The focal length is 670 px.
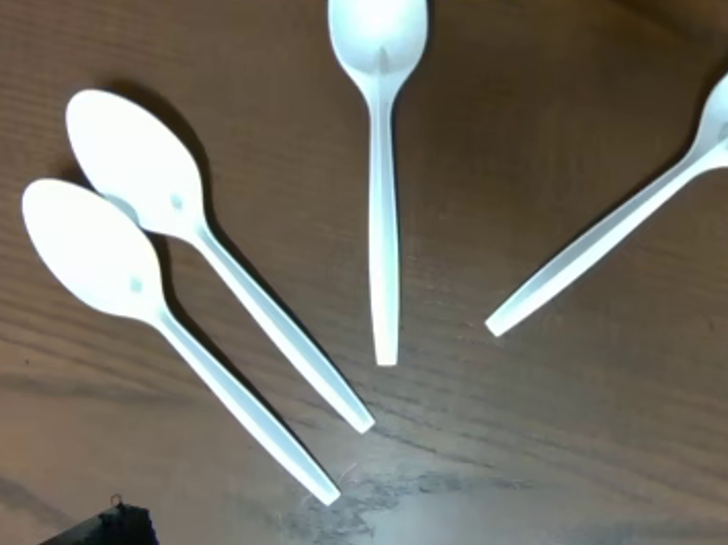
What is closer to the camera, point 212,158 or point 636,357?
point 636,357

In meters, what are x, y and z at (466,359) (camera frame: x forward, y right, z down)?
(0.260, 0.041, 0.035)

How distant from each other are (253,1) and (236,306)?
0.395 ft

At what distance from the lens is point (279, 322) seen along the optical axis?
0.271 metres

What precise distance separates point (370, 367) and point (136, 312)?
0.313 feet

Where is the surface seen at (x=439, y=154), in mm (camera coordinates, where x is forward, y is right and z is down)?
(262, 30, -46)

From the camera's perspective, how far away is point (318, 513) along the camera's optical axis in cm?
27.2

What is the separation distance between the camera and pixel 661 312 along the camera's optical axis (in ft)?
0.807

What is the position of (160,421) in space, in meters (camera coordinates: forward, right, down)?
(0.284, -0.082, 0.061)

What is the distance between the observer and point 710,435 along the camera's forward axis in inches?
9.55

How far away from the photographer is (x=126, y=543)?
9.3cm

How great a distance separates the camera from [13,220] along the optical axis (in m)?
0.294

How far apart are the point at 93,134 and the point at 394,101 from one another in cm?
11.5

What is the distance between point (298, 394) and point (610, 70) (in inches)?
6.95

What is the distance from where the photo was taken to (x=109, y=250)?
277mm

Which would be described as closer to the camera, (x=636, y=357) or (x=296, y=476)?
(x=636, y=357)

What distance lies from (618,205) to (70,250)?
21.4cm

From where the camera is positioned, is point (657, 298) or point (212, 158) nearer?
point (657, 298)

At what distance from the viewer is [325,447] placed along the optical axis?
27.1cm

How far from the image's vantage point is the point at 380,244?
26.4 centimetres
